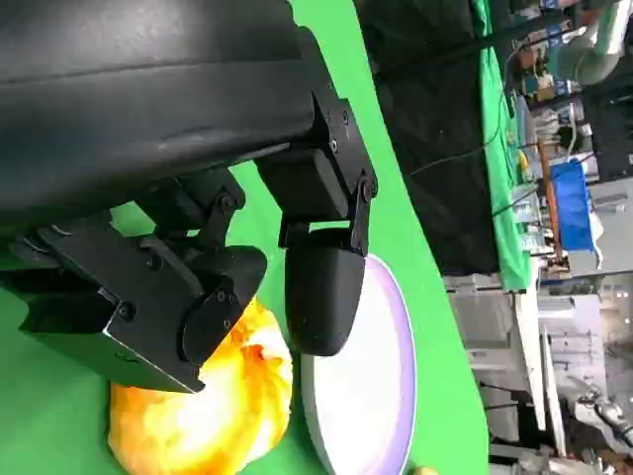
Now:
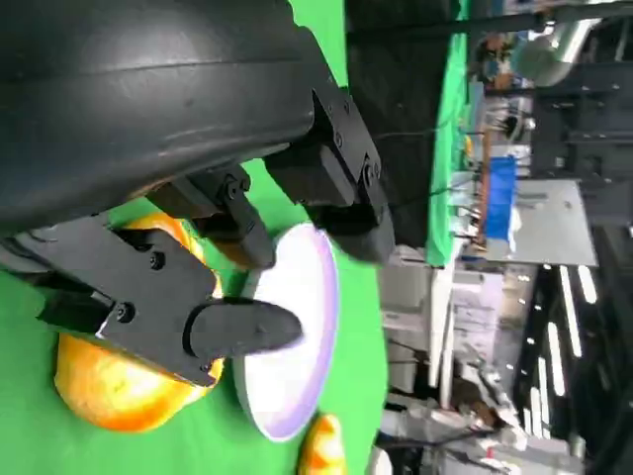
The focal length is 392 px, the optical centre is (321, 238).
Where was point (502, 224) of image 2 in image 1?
[582, 231]
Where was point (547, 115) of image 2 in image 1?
[605, 114]
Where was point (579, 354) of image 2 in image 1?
out of view
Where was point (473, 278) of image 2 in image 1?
[562, 303]
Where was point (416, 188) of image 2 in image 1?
[476, 211]
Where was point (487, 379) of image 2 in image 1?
[607, 416]
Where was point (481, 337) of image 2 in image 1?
[588, 369]
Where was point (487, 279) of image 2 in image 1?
[578, 302]
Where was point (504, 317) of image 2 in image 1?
[611, 341]
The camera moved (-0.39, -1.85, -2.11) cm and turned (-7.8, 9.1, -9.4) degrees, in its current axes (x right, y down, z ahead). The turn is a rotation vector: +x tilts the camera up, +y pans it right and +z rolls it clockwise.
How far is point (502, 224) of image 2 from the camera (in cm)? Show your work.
Match in image 1: (582, 231)
Lens distortion: small
Without the rotation = (582, 231) rotated by (7.8, -9.1, 9.4) degrees = (503, 215)
Parallax in y = 215 - 224 = -9 px, too small to triangulate
Estimated depth ≈ 113.7 cm
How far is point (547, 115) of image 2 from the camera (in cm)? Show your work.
Match in image 1: (605, 114)
Lens distortion: small
Without the rotation = (605, 114) rotated by (7.8, -9.1, 9.4) degrees = (548, 110)
Parallax in y = 110 - 115 = -5 px, too small to triangulate
Estimated depth ≈ 222.1 cm
